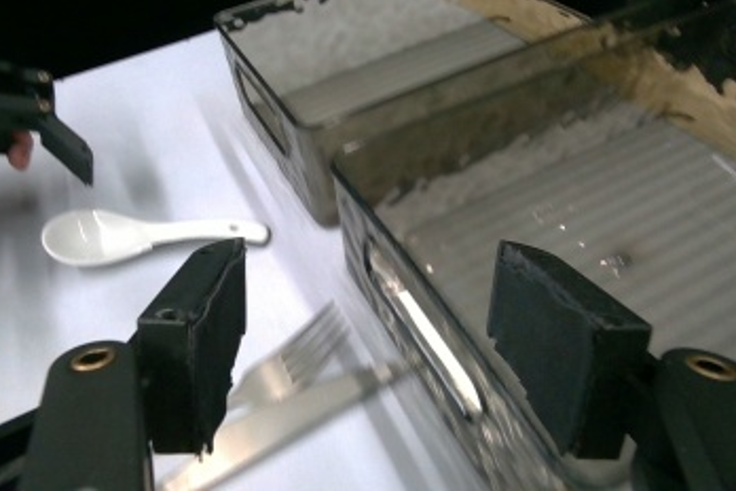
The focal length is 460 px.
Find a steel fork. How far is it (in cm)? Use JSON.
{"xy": [284, 373], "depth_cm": 22.2}
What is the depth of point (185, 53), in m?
0.445
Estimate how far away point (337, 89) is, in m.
0.372
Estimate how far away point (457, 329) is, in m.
0.146
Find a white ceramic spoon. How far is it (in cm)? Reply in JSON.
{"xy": [92, 238], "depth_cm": 28.5}
